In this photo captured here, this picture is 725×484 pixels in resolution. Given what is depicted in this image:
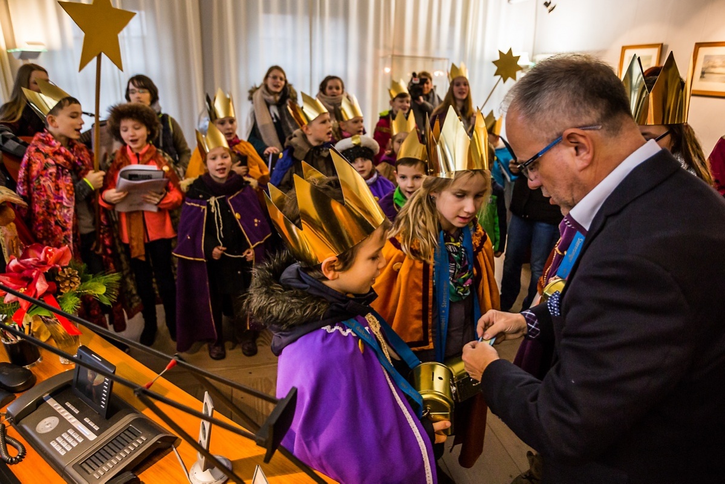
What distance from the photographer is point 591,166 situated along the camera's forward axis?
0.90 metres

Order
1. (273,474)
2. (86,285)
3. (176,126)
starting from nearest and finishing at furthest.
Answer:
(273,474), (86,285), (176,126)

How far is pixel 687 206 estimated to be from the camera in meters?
0.80

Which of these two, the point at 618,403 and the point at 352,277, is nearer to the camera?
the point at 618,403

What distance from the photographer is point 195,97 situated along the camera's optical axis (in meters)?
5.66

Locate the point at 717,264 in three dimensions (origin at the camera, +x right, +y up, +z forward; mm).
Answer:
(584, -37, 766)

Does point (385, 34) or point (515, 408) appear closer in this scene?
point (515, 408)

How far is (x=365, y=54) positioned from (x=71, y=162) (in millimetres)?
4541

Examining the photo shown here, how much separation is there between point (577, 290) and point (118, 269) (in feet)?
9.19

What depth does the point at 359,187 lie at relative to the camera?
3.97 ft

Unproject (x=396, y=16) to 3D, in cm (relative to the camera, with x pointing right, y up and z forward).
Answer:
(47, 304, 628)

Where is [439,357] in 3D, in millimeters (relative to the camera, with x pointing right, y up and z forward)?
(302, -450, 1817)

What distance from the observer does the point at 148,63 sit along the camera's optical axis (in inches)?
211

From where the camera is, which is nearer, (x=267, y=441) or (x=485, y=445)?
(x=267, y=441)

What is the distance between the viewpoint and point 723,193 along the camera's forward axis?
2.86 metres

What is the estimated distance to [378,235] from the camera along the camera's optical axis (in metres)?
1.20

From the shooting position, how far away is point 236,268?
9.19 feet

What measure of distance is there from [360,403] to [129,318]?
2.47 meters

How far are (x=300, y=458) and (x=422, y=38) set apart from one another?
6.44 metres

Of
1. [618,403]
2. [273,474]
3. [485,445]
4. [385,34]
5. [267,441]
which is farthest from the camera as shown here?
[385,34]

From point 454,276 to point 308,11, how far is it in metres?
5.12

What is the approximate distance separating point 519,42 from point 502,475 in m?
6.46

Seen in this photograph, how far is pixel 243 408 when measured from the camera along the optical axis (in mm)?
2408
